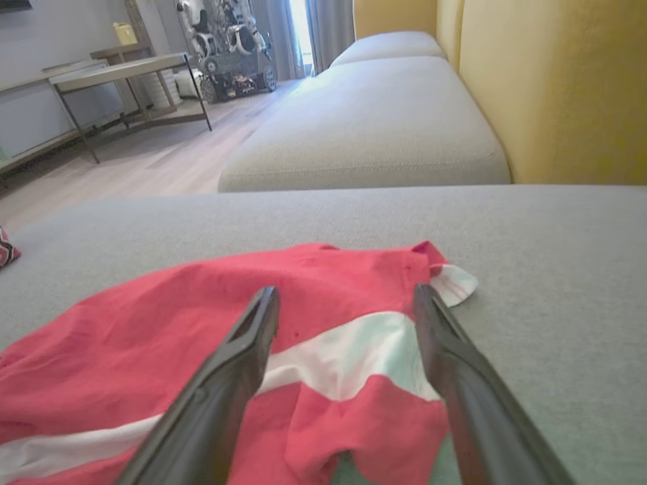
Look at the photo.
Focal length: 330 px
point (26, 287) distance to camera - 35.5 cm
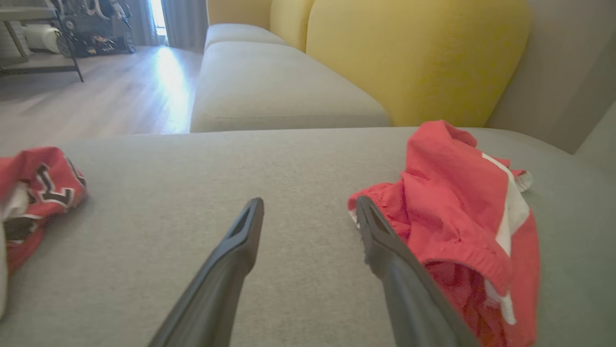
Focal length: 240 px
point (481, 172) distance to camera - 21.6 cm
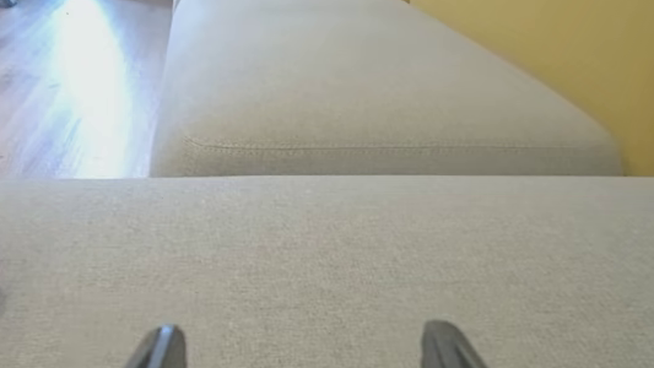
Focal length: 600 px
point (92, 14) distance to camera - 300.0 cm
